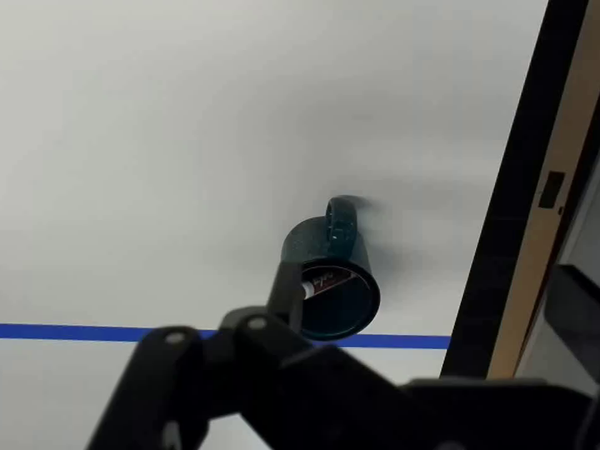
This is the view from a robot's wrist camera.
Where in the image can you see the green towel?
I can't tell, because I don't see any green towel.
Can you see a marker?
Yes.
